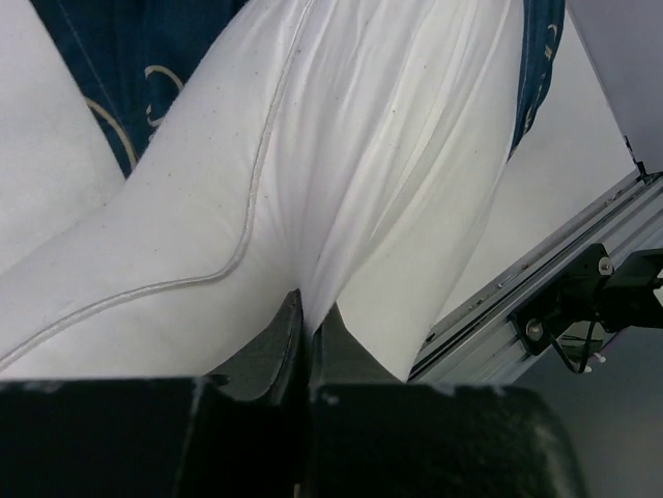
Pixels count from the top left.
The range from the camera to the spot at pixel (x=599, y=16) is 24 inches.
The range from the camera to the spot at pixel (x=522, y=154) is 22 inches.
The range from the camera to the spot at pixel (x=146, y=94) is 15 inches.
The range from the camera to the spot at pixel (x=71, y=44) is 14 inches.
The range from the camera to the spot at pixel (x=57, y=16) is 14 inches.
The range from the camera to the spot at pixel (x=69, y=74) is 14 inches.
